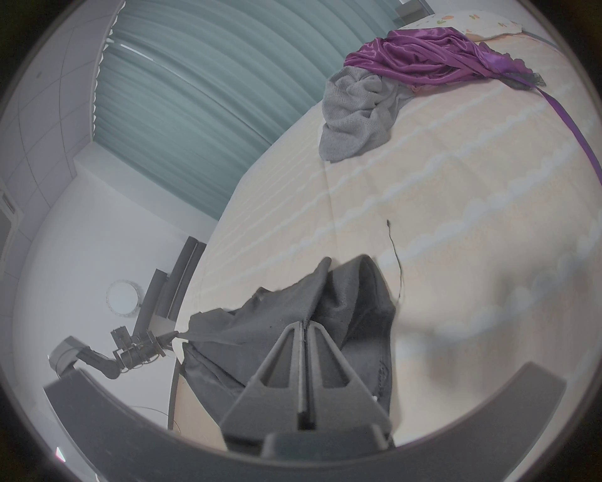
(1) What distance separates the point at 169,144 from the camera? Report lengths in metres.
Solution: 1.375 m
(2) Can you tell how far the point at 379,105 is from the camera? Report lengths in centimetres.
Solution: 20.8 cm
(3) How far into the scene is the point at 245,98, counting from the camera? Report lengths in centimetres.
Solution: 105.7 cm
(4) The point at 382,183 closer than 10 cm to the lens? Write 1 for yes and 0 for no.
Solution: 0
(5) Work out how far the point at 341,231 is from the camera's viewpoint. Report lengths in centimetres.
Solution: 20.0 cm
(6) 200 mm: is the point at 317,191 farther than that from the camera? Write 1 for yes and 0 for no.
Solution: 1
